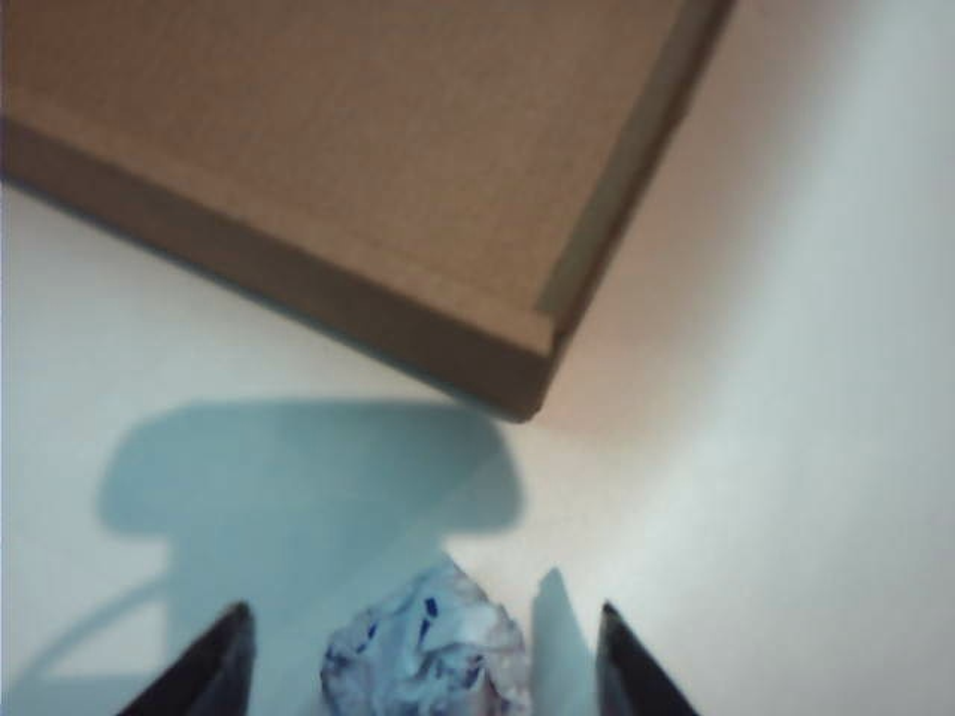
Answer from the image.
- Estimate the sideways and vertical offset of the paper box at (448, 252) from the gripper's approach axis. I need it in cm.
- 0.1 cm left, 2.8 cm up.
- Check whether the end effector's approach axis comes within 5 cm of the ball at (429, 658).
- Yes.
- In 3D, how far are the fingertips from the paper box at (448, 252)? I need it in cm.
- 8.2 cm.
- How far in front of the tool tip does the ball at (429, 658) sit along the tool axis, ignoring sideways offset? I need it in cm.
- 1.1 cm.
